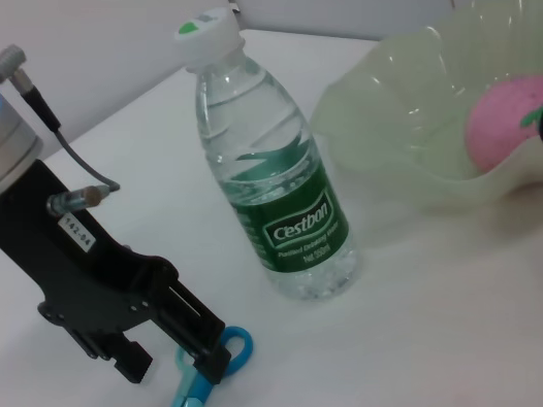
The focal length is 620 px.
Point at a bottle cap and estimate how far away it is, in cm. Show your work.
Location: (206, 38)
Opposite edges: (179, 51), (236, 24)
Apparent size = √((236 - 179)² + (51 - 24)²) = 63 px
True size ≈ 3.1 cm
Distance from the camera = focal length × true size / apparent size = 620 × 3.1 / 63 = 30.5 cm
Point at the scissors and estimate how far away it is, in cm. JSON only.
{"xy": [193, 392], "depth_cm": 36.2}
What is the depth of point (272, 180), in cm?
33.8
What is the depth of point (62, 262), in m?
0.300
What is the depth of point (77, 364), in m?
0.443
